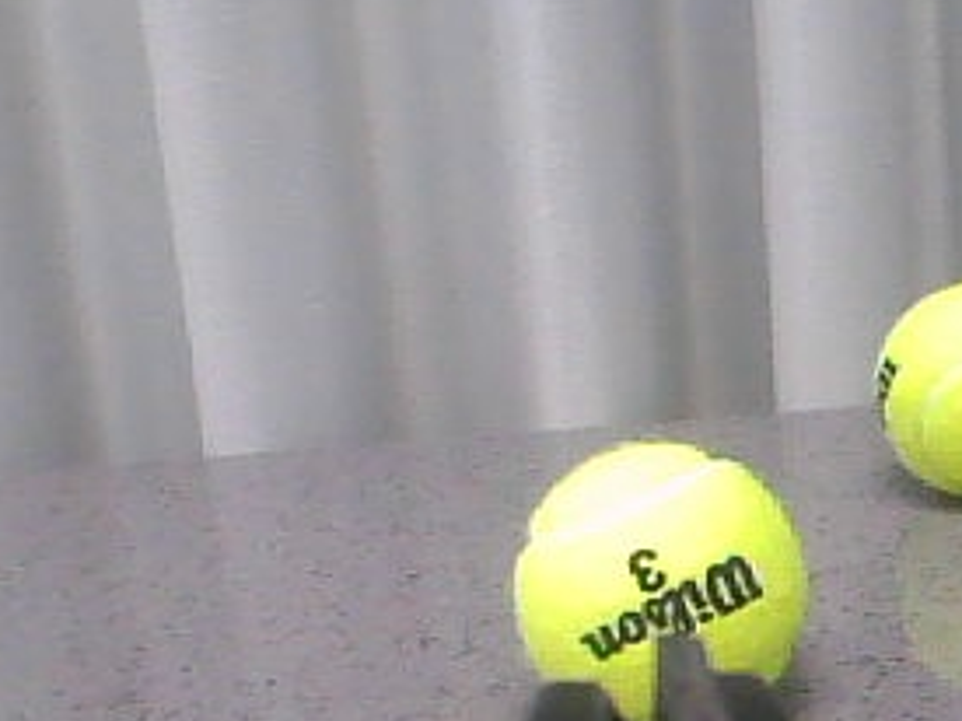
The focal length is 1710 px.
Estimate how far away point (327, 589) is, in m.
0.516
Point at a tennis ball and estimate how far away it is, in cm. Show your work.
Pixel: (659, 537)
Edge pixels: (521, 634), (789, 522)
Apparent size = √((789 − 521)² + (634 − 522)²) = 290 px
True size ≈ 6.6 cm
Distance from the camera = focal length × true size ÷ apparent size = 1710 × 6.6 ÷ 290 = 38.9 cm
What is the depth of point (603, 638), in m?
0.372
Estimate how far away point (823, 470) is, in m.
0.587
